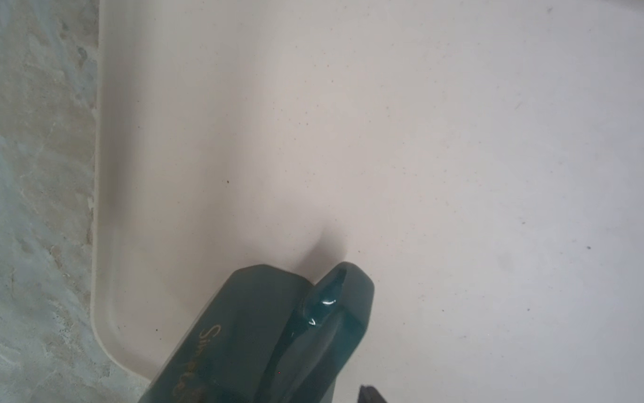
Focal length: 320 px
between the spot at pixel column 151, row 260 and the spot at pixel column 267, row 23 which is further from camera
the spot at pixel column 151, row 260

Guess how far the spot at pixel column 373, row 125 is from the lens. (in millimeters)
146mm

Range to the spot at pixel column 81, row 151 (millimeters)?
175mm

